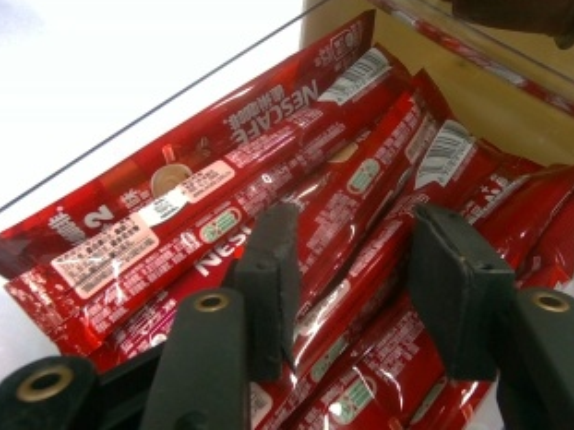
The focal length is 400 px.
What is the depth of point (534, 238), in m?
0.11
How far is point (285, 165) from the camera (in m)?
0.13
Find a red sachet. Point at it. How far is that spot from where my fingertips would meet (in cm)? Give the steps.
Where the fingertips would meet: pixel (350, 231), depth ≈ 11.2 cm
Red sachet: pixel (285, 89), depth ≈ 13.8 cm
Forward = object depth - fingertip depth = 13.8 - 11.2 = 2.6 cm
Right of the fingertips ≈ -2.0 cm
Down from the fingertips ≈ -4.7 cm
Total distance = √(forward² + right² + down²) = √(2.6² + (-2.0)² + (-4.7)²) = 5.7 cm
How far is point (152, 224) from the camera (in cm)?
11.3
